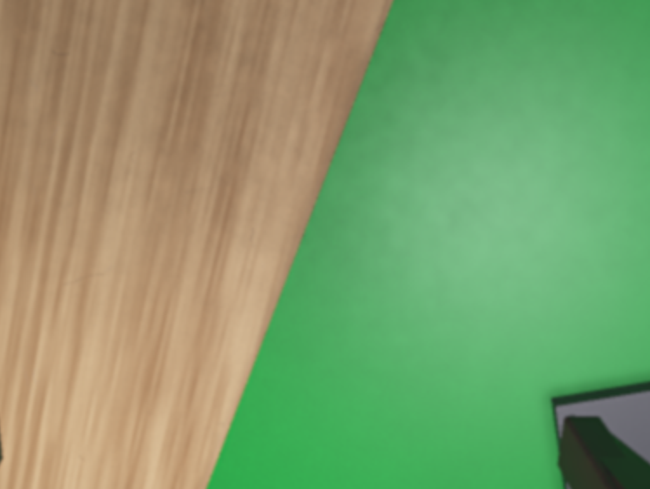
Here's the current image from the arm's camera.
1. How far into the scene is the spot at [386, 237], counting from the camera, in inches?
8.2 in.
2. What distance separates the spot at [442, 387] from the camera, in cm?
22.1 cm.
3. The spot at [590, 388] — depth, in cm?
22.1 cm.
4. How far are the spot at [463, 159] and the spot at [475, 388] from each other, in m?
0.061 m.
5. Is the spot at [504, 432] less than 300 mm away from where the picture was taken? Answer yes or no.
Yes.
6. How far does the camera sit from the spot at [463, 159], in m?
0.202 m.
